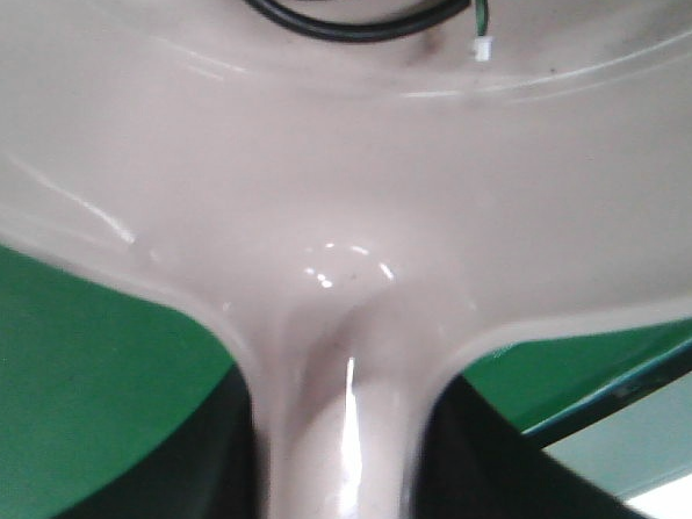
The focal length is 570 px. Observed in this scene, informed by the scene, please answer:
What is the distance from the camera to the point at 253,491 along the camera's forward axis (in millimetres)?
105

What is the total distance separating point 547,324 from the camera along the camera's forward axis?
13.4cm

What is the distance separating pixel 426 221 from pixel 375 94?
0.035 m

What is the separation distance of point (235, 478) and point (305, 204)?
0.055 metres

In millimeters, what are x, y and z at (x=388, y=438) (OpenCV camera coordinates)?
(6, 27, 89)

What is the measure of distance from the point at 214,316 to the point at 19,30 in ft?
0.223

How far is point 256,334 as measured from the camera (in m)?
0.103

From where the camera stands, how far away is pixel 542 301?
0.372ft

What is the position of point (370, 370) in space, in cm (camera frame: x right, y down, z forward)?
(0.4, 1.8, 9.4)

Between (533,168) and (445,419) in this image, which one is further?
(533,168)

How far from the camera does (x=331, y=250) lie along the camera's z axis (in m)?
0.113

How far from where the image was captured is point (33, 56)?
111 millimetres

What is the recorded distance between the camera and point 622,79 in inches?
4.86

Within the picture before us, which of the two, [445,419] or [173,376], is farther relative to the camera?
[173,376]

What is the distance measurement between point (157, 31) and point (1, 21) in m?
0.030

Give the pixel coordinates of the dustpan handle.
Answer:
(343, 429)

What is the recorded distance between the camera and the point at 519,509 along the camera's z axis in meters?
0.067

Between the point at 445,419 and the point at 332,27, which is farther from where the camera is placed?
the point at 332,27
